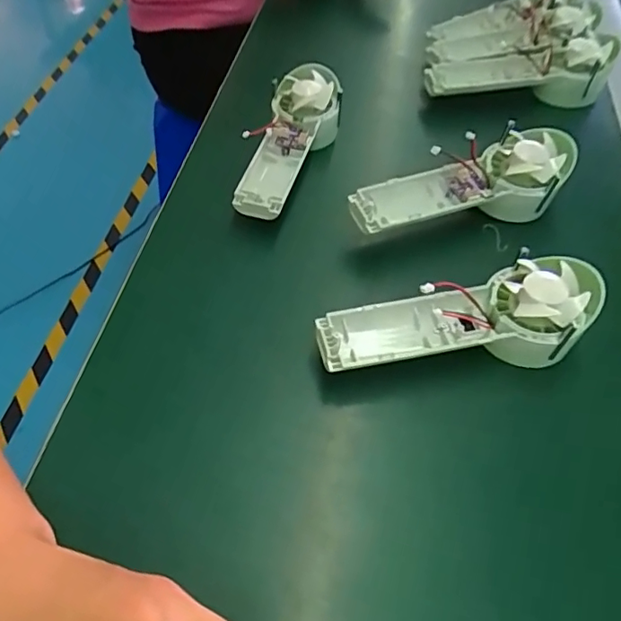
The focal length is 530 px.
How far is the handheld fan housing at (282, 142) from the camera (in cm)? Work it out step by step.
Edges: (324, 64), (261, 219)
Physical span: about 14.8 cm
Span in pixels = sqrt((324 - 261)^2 + (219 - 64)^2) = 167 px
Distance from the camera = focal length * physical span / span in pixels = 530 * 14.8 / 167 = 47.0 cm
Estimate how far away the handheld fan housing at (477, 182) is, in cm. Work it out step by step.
Edges: (349, 195), (568, 177)
Physical span: about 17.3 cm
Span in pixels = sqrt((568 - 349)^2 + (195 - 177)^2) = 220 px
Distance from the camera = focal length * physical span / span in pixels = 530 * 17.3 / 220 = 41.7 cm
